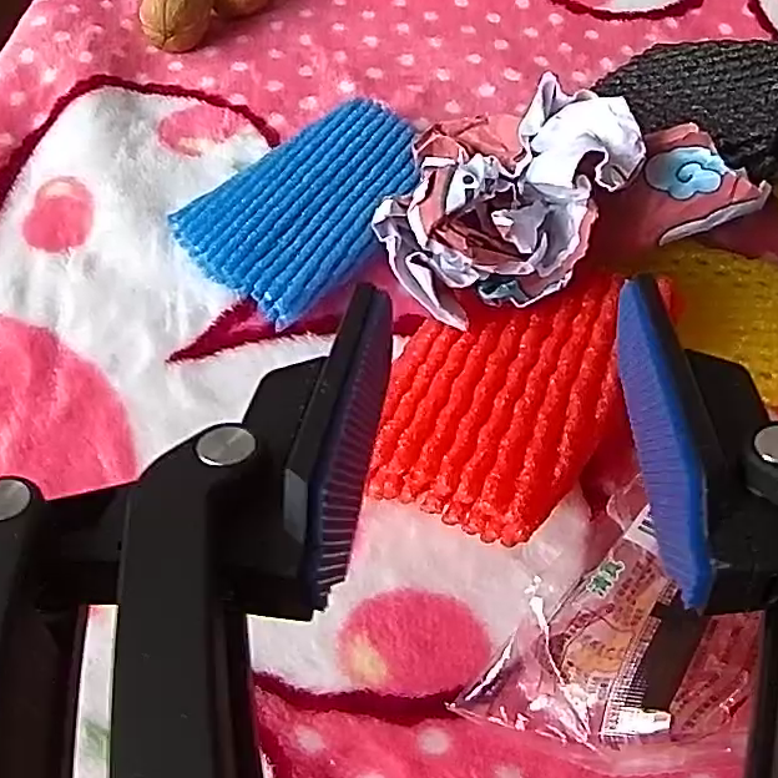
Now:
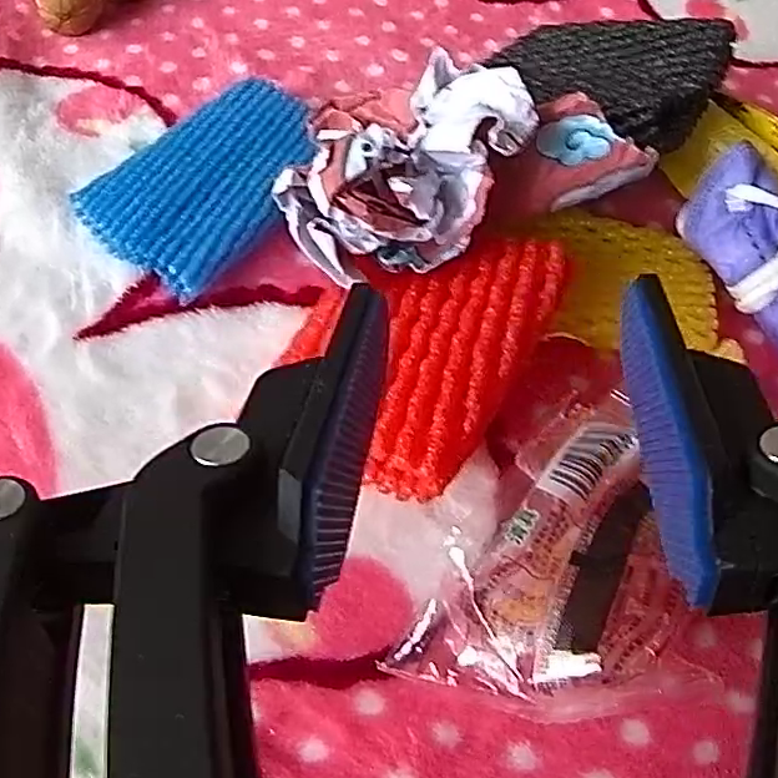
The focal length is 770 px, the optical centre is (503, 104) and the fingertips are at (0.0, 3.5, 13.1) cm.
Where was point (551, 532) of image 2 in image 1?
[635, 583]
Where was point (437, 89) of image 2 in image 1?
[545, 117]
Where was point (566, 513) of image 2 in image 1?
[652, 564]
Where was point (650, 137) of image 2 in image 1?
[764, 168]
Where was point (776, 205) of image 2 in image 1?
out of view
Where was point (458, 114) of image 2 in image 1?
[563, 145]
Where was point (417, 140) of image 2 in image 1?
[522, 169]
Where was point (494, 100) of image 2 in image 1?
[601, 131]
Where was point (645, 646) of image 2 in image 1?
[720, 703]
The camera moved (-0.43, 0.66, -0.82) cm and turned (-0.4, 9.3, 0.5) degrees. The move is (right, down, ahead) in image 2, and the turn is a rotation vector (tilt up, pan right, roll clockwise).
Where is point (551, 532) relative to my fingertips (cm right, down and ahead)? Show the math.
In image 1: (635, 583)
Lens distortion: too large to triangulate
Depth ≈ 15.1 cm
Right of the camera ≈ 1.1 cm
Down from the camera ≈ 9.5 cm
From the fingertips = (right, down, depth) - fingertips = (1.1, 9.5, 15.1) - (0.0, 3.5, 13.1) = (1.1, 6.0, 2.0) cm
If I closed now, would that point be between the fingertips? no
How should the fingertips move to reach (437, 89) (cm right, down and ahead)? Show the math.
In image 1: (545, 117)
Lens distortion: small
Corrected for the turn = (545, 117) rotated by (0.4, -9.3, -0.5) degrees = (420, 112)
Disparity in y = 112 - 89 = 23 px
Pixels from centre = 112 - 104 = 8 px
Depth = (focal length * move down - pixels from centre * move ahead) / disparity = (770 * 0.66 - 8 * (-0.82)) / 23 = (508.2 - (-6.56)) / 23 = 514.76 / 23 = 22.4 cm
Right of the camera = (x - centre x) * depth / focal length = (437 - 503) * 22.4 / 770 = -1.9 cm
Down from the camera = (y - centre y) * depth / focal length = (89 - 104) * 22.4 / 770 = -0.4 cm
From the fingertips = (right, down, depth) - fingertips = (-1.9, -0.4, 22.4) - (0.0, 3.5, 13.1) = (-1.9, -3.9, 9.3) cm
If I closed now, would that point be between the fingertips? no
